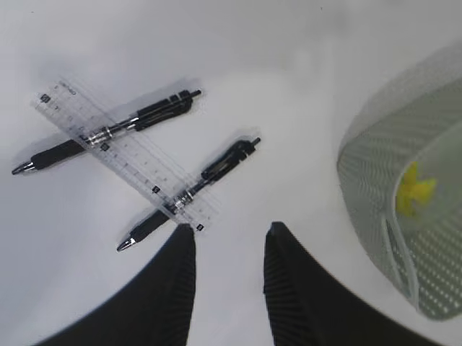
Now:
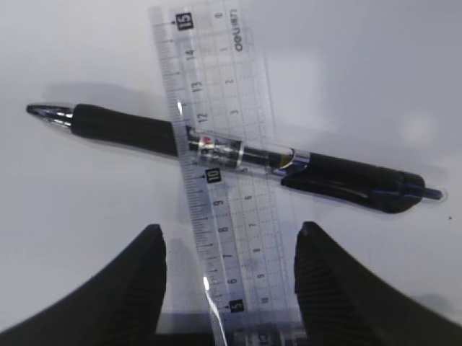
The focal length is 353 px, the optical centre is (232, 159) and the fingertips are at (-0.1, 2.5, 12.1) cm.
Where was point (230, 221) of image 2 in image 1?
[126, 159]
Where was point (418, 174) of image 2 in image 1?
[184, 89]
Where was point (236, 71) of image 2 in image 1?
[80, 102]
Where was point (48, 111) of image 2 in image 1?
[19, 169]
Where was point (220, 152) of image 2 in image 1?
[100, 136]
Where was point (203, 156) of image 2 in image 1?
[95, 142]
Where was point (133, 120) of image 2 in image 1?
[57, 147]
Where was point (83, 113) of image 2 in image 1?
[36, 158]
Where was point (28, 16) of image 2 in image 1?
out of view
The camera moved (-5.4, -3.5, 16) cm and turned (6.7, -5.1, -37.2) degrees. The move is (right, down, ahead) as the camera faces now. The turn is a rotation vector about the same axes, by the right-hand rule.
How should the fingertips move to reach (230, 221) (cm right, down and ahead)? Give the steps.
In image 1: (126, 159)
Lens distortion: small
With the camera's turn undone = (126, 159) rotated by (-6.7, 5.1, 37.2) degrees = (166, 144)
Parallax in y = 144 - 221 = -77 px
Pixels from centre = 144 - 159 = -15 px
Depth = (focal length · move down - pixels from centre · move ahead) / parallax = (353 · (-3.5) - (-15) · 16) / (-77) = (-1235.5 - (-240)) / (-77) = -995.5 / (-77) = 12.9 cm
Right of the camera = (x - centre x) · depth / focal length = (230 - 232) · 12.9 / 353 = -0.1 cm
Down from the camera = (y - centre y) · depth / focal length = (221 - 159) · 12.9 / 353 = 2.3 cm
Offset = (right, down, depth) - fingertips = (-0.1, 2.3, 12.9) - (-0.1, 2.5, 12.1) = (0.0, -0.2, 0.8) cm
If I closed now, would that point be between the fingertips? maybe
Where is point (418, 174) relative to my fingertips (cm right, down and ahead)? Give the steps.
In image 1: (184, 89)
Lens distortion: small
With the camera's turn undone = (184, 89) rotated by (-6.7, 5.1, 37.2) degrees = (252, 124)
Parallax in x = 252 - 418 = -166 px
Pixels from centre = 252 - 232 = 20 px
Depth = (focal length · move right - pixels from centre · move ahead) / parallax = (353 · (-5.4) - 20 · 16) / (-166) = (-1906.2 - 320) / (-166) = -2226.2 / (-166) = 13.4 cm
Right of the camera = (x - centre x) · depth / focal length = (418 - 232) · 13.4 / 353 = 7.1 cm
Down from the camera = (y - centre y) · depth / focal length = (174 - 159) · 13.4 / 353 = 0.6 cm
Offset = (right, down, depth) - fingertips = (7.1, 0.6, 13.4) - (-0.1, 2.5, 12.1) = (7.2, -1.9, 1.3) cm
If I closed now, would that point be between the fingertips? no
